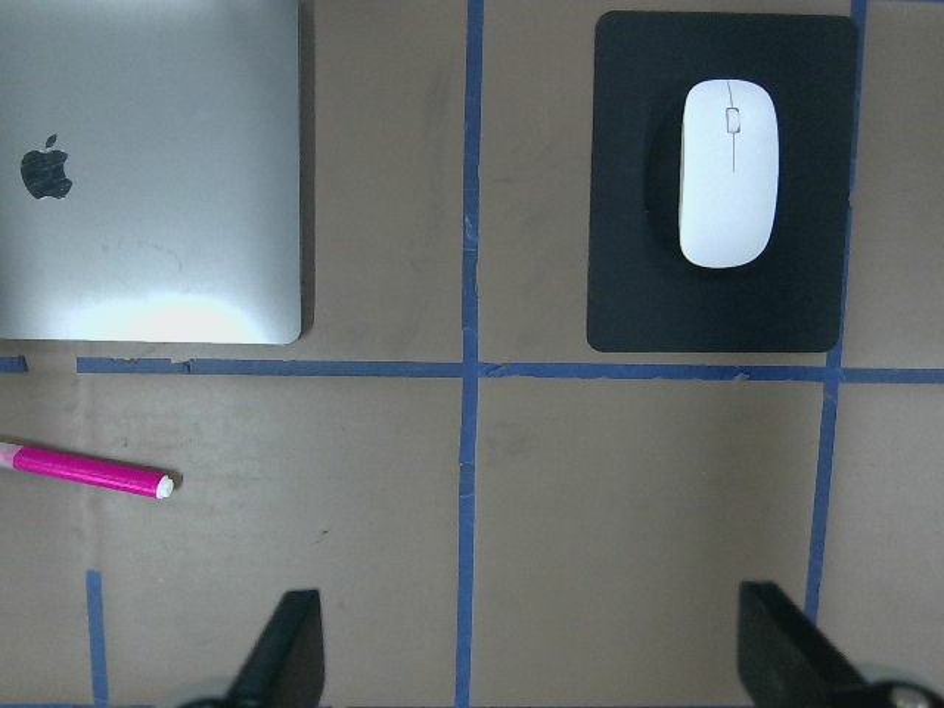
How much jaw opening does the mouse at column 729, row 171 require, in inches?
It's about 2.3 inches across.
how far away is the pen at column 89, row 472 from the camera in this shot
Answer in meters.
About 0.436 meters.
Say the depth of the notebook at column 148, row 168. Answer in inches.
Around 16.3 inches.
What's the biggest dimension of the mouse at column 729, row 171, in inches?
4.3 inches, roughly.
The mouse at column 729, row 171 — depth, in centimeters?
Its depth is about 40.2 centimeters.
